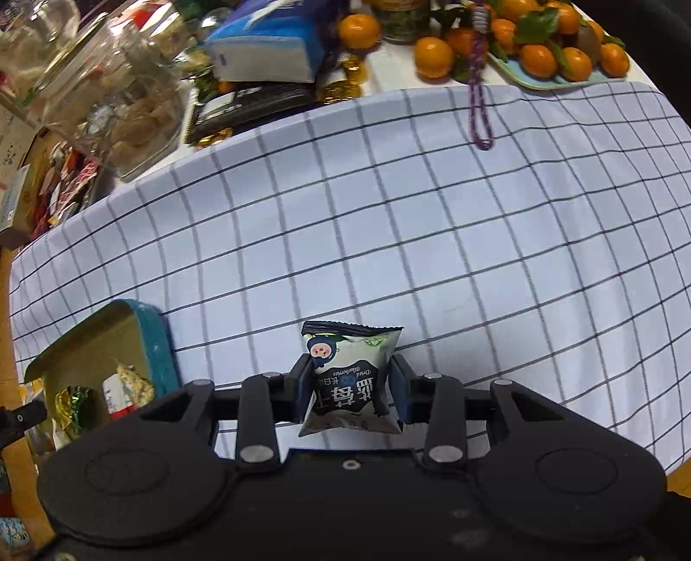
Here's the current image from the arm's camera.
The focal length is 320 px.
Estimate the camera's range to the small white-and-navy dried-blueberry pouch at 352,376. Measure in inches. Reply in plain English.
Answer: It's roughly 5.3 inches from the lens.
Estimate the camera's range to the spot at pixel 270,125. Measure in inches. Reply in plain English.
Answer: It's roughly 9.3 inches from the lens.
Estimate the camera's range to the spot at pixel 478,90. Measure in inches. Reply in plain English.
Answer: It's roughly 9.1 inches from the lens.
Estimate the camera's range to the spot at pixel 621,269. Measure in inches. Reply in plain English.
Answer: It's roughly 7.4 inches from the lens.
